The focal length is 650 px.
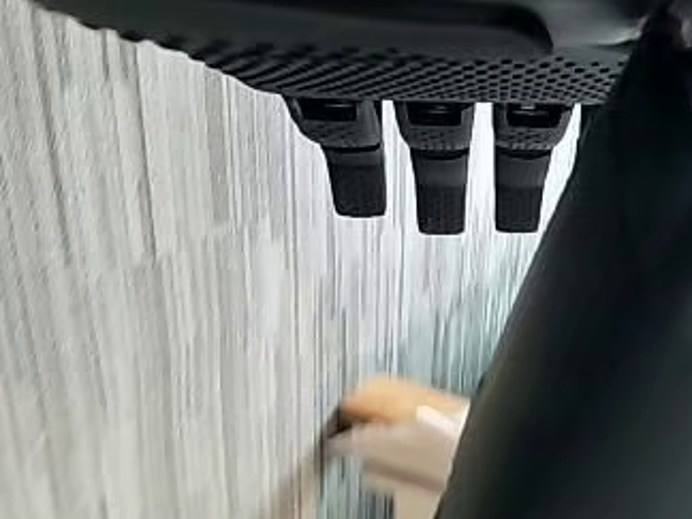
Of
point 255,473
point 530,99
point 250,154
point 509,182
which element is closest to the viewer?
point 530,99

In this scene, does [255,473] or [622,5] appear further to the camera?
[255,473]

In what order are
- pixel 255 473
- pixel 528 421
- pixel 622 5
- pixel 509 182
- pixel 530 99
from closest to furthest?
pixel 622 5 < pixel 528 421 < pixel 530 99 < pixel 509 182 < pixel 255 473

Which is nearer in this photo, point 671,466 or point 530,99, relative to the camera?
point 671,466

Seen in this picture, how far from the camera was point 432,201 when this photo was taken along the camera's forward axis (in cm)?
17.8

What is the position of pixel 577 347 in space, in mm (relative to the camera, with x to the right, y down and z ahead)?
(27, 10, 73)

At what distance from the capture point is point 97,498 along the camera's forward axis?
97.8 cm

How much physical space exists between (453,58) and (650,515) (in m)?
0.06

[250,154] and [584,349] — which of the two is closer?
[584,349]

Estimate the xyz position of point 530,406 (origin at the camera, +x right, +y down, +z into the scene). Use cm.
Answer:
(2.3, 1.9, 8.0)

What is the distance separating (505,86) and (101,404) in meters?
0.92

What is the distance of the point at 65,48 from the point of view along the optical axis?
2.538 feet

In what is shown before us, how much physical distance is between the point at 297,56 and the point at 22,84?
0.74 meters

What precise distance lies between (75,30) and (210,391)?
0.56 m

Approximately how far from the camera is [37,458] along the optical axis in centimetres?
89.0

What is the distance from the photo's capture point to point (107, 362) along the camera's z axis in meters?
0.93

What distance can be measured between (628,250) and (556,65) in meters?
0.04

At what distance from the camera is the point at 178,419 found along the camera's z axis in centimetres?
106.0

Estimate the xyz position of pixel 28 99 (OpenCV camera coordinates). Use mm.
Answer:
(-315, -167, 761)

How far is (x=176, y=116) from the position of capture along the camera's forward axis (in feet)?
2.99

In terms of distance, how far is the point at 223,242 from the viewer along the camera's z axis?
40.79 inches

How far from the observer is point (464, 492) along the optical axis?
0.09 m

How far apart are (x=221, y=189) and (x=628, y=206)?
0.96 meters
